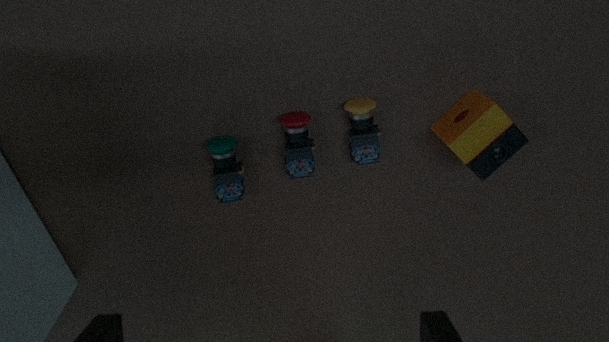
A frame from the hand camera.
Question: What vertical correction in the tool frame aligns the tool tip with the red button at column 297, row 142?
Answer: Go 0.3 centimetres up.

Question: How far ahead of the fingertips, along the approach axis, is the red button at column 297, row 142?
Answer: The red button at column 297, row 142 is 45.0 centimetres ahead.

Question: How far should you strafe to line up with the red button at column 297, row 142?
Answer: I'd say 0.6 centimetres right.

